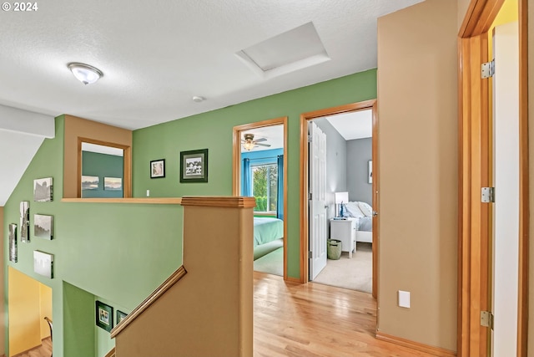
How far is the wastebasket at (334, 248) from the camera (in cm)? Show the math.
Edges: (334, 239), (334, 260)
True size: about 35.5 cm
Size in the image = 260 - 239 = 21 px
Focal length: about 240 px
Distance from the camera = focal length * true size / size in the image = 240 * 35.5 / 21 = 405.7 cm
